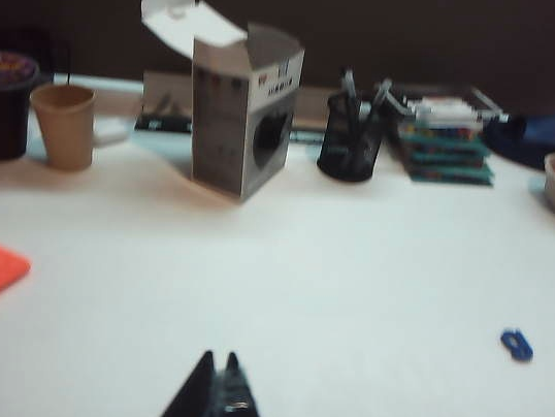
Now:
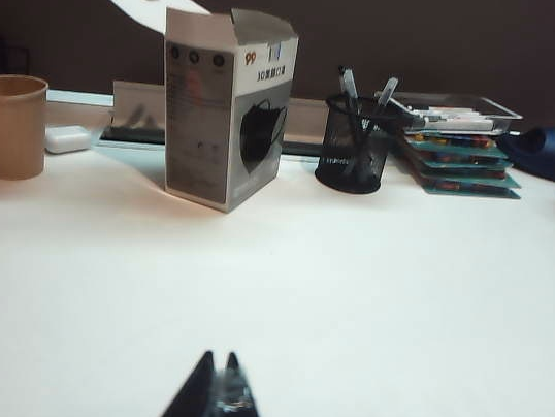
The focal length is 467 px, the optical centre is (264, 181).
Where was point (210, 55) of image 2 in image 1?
[229, 79]
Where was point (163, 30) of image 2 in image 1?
[190, 56]
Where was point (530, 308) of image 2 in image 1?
[478, 288]
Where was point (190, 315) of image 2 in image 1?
[214, 291]
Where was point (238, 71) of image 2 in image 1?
[252, 93]
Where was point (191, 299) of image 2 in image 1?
[215, 279]
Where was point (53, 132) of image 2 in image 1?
[98, 127]
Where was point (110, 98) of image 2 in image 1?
[141, 86]
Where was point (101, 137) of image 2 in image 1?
[136, 127]
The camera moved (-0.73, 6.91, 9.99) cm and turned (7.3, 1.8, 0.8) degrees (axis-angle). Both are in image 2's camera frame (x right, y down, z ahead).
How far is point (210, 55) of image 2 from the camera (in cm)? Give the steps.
In image 1: (229, 79)
Lens distortion: small
Corrected for the turn = (229, 79) rotated by (-7.3, -1.8, -0.8) degrees = (214, 140)
Parallax in y = 140 - 55 = 85 px
Pixels from centre = 140 - 181 = -41 px
Depth = (focal length * move down - pixels from centre * move ahead) / parallax = (467 * 6.91 - (-41) * 9.99) / 85 = (3226.97 - (-409.59)) / 85 = 3636.56 / 85 = 42.8 cm
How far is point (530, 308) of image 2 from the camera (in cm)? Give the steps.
In image 1: (478, 288)
Lens distortion: small
Corrected for the turn = (478, 288) rotated by (-7.3, -1.8, -0.8) degrees = (470, 348)
Parallax in x = 470 - 530 = -60 px
Pixels from centre = 470 - 264 = 206 px
Depth = (focal length * move right - pixels from centre * move ahead) / parallax = (467 * (-0.73) - 206 * 9.99) / (-60) = (-340.91 - 2057.94) / (-60) = -2398.85 / (-60) = 40.0 cm
